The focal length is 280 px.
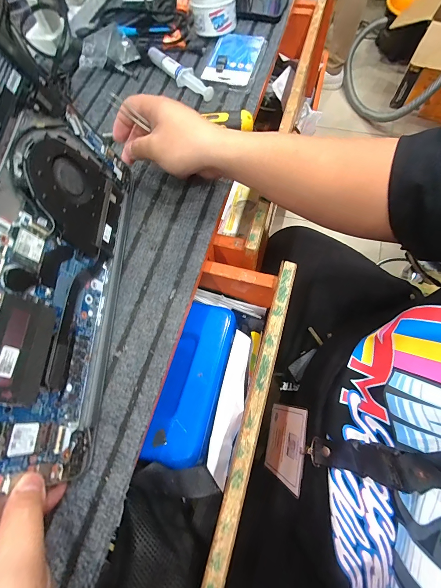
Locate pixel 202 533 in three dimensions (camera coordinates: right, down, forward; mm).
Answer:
(-20, 263, 309)

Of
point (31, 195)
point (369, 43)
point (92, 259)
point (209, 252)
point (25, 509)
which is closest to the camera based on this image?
point (25, 509)

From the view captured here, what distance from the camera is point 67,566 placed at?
238 millimetres

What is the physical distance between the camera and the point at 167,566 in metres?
0.287

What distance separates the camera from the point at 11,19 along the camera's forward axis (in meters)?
0.424

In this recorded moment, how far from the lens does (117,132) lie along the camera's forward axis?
359 millimetres

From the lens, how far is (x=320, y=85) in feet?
3.783

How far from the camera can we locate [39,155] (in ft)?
0.848

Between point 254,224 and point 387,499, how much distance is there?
31.2cm

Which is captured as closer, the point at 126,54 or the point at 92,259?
the point at 92,259

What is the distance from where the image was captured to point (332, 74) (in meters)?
1.548

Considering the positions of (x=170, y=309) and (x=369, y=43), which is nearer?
(x=170, y=309)

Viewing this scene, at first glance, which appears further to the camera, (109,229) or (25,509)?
(109,229)

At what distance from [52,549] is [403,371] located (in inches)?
13.69

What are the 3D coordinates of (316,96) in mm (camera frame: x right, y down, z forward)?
(378, -781, 1112)

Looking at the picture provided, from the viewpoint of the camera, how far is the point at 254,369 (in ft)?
1.183

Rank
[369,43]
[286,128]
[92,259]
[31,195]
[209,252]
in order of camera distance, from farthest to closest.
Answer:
[369,43], [286,128], [209,252], [92,259], [31,195]

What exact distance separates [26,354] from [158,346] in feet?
0.402

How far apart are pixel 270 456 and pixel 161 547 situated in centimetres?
19.5

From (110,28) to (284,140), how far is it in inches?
16.93

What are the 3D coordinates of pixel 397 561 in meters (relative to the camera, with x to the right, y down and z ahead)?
(0.139, 0.210, 0.220)

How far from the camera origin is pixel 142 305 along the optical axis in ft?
1.069

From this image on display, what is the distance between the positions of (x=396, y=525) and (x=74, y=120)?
498 mm
